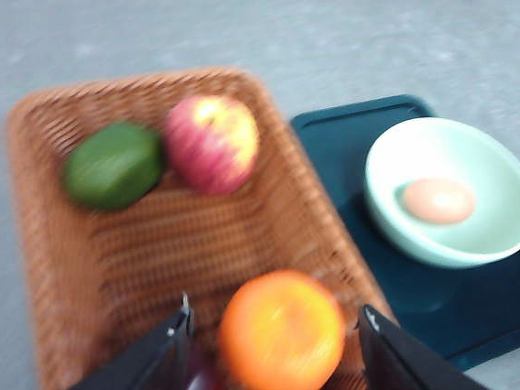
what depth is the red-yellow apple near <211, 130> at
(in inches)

~11.8 in

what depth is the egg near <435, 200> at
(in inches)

~14.5 in

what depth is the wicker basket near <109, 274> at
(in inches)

~12.0 in

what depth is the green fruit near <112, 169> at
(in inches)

~11.6 in

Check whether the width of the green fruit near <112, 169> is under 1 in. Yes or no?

no

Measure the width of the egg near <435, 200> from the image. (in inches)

~1.7 in

